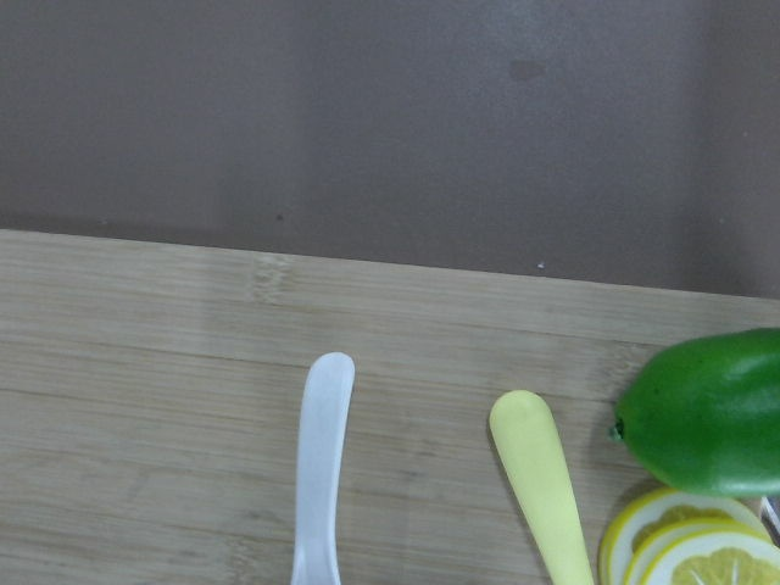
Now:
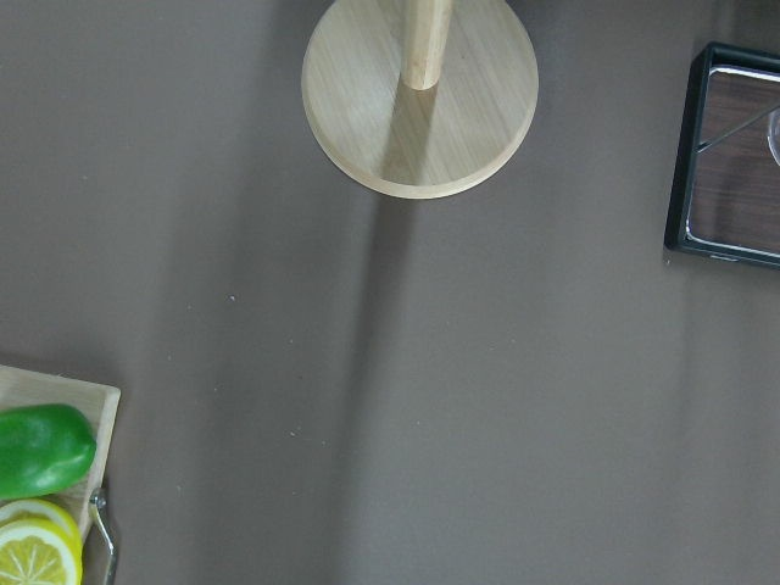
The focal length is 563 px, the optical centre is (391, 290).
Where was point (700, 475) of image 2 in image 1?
out of view
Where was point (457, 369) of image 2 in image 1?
out of view
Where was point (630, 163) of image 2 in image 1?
out of view
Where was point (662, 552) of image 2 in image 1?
out of view
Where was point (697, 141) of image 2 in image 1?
out of view
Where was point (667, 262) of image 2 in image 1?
out of view
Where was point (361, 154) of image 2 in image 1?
out of view
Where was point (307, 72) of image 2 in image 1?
out of view
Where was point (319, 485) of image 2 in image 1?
out of view
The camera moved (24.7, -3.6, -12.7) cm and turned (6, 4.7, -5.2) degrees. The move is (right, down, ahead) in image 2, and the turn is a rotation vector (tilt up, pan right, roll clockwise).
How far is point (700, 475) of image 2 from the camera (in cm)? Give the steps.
In image 1: out of view, so can't triangulate
Depth by eye ≈ 34.4 cm
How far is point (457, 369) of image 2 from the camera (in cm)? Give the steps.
In image 1: out of view, so can't triangulate
Depth by eye ≈ 34.9 cm
